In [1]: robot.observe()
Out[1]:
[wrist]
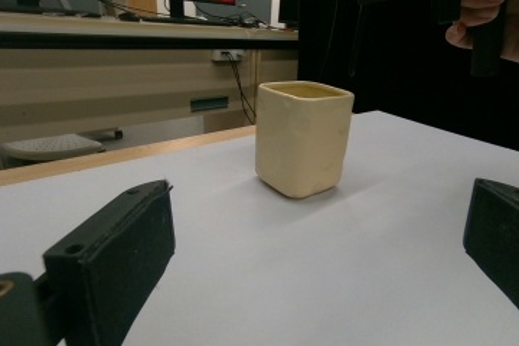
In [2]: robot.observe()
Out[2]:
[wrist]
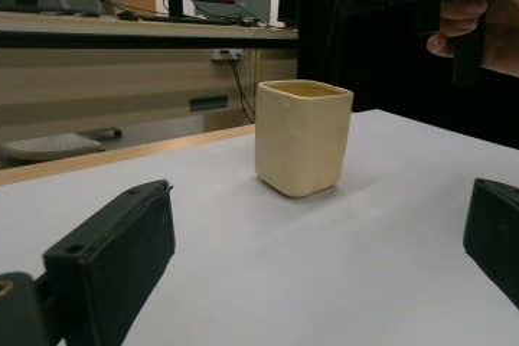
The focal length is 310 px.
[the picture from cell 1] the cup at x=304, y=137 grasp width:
99 millimetres
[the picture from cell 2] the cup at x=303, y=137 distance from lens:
296 millimetres
